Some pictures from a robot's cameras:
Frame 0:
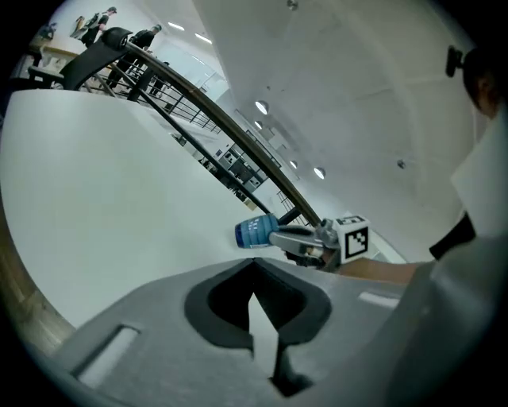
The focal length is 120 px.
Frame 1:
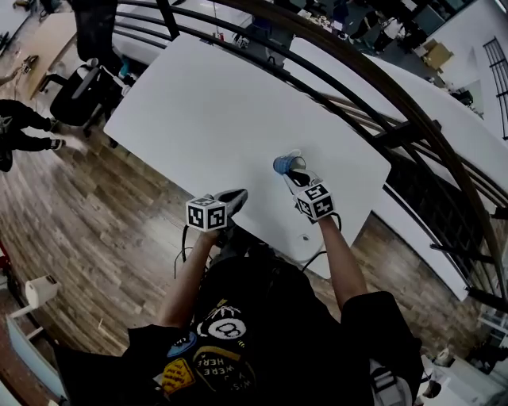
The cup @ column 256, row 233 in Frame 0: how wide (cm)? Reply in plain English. To grasp the cup @ column 256, row 233 in Frame 0, the gripper must open about 6.8 cm.
